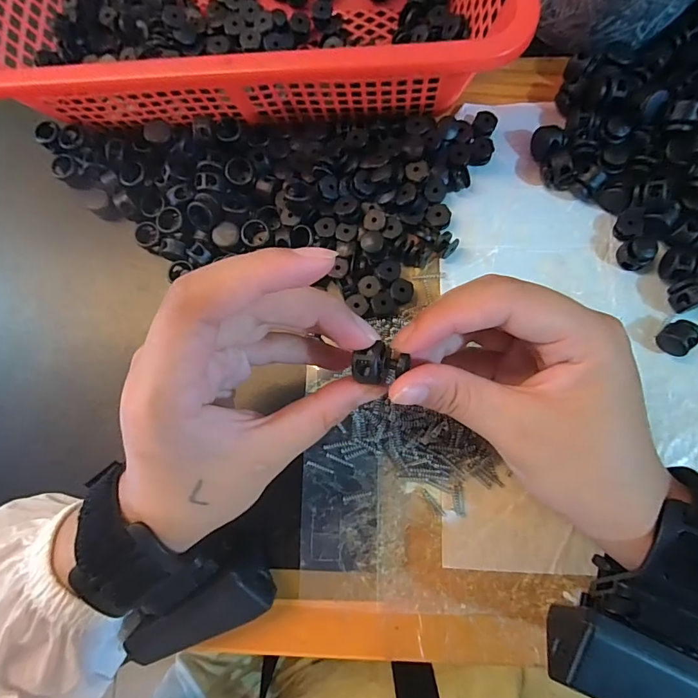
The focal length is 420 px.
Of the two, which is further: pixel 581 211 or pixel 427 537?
pixel 581 211

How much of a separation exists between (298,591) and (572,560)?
5.82 inches

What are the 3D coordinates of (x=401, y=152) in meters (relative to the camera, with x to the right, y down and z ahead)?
(0.030, -0.111, 0.250)

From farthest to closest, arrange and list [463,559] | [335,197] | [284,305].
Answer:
[335,197] > [463,559] > [284,305]

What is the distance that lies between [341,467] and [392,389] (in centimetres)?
9.8

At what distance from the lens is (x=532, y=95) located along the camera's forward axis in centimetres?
27.1

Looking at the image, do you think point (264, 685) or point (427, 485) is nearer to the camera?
point (427, 485)

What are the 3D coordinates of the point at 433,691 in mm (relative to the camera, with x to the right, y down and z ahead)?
(63, 259, 301)

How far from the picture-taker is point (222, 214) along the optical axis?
0.25 meters

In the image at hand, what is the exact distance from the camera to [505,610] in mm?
213

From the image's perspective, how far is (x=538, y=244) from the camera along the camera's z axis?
0.820ft

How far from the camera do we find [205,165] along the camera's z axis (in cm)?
25.6

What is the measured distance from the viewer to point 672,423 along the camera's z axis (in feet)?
0.73

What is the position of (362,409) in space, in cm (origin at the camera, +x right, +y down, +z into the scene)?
(0.8, 3.5, 23.5)

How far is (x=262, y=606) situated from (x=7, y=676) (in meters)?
0.11

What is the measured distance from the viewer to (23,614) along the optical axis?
0.583ft

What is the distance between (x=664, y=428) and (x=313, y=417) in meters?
0.19

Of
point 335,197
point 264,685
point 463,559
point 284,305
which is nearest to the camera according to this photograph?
point 284,305

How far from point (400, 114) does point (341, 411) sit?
19.2 centimetres

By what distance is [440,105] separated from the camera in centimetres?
25.5

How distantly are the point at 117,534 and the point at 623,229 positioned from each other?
0.29 metres

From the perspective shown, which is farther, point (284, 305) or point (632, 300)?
point (632, 300)

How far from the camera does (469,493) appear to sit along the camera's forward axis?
8.89 inches
